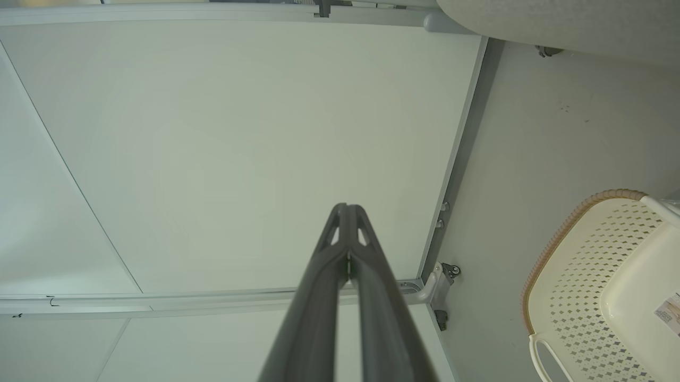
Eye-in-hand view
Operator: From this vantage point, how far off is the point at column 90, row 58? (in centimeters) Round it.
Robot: I'd say 60 centimeters.
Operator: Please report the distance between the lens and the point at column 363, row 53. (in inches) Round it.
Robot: I'd estimate 26 inches.
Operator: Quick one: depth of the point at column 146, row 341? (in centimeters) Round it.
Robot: Approximately 90 centimeters.
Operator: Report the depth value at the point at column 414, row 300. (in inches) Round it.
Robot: Maybe 40 inches.
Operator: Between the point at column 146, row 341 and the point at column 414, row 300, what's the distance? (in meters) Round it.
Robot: It's about 0.99 meters.
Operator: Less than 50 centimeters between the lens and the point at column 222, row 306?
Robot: no
